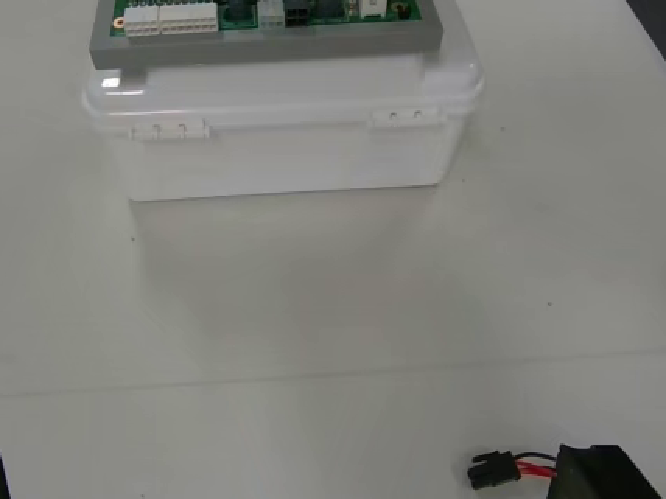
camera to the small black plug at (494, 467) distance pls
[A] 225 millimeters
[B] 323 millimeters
[B]
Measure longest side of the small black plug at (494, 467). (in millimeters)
26 millimeters
